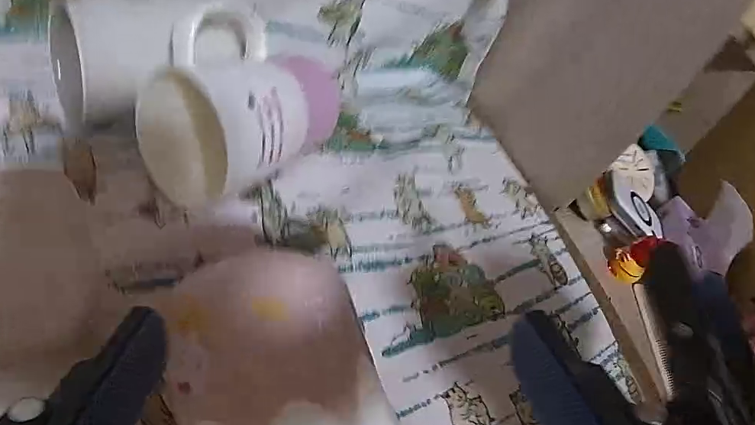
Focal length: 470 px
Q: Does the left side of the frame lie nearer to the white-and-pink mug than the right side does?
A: yes
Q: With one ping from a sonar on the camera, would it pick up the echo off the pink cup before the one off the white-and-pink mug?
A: yes
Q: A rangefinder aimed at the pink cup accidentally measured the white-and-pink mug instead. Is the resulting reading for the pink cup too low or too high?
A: too high
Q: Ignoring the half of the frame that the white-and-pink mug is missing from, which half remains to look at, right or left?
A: left
